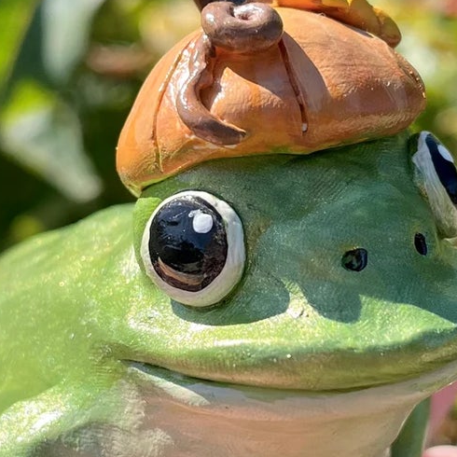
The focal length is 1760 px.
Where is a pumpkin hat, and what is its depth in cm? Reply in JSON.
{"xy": [265, 69], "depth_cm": 22.9}
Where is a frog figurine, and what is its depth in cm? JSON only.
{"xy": [207, 345], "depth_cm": 23.1}
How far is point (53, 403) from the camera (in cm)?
24.8
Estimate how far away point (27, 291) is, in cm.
25.7
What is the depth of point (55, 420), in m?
0.246
